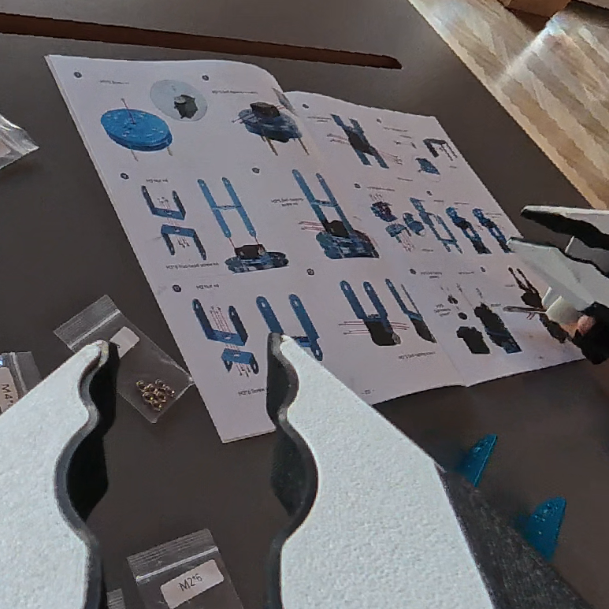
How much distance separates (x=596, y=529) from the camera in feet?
1.411

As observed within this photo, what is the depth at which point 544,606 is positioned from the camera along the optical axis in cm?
7.5

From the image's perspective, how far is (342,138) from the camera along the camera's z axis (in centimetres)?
56.5

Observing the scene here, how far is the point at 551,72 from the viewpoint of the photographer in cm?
554.9

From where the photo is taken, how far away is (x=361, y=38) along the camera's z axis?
744 mm
